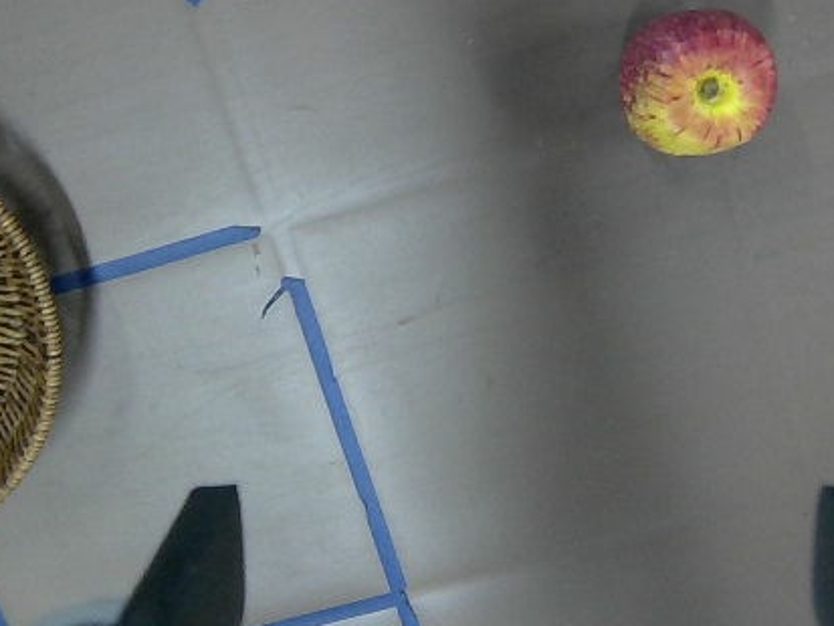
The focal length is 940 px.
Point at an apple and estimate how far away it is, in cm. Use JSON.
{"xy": [697, 73], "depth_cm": 42.0}
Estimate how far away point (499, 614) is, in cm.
55.9
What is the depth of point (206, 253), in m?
0.505
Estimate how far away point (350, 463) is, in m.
0.536
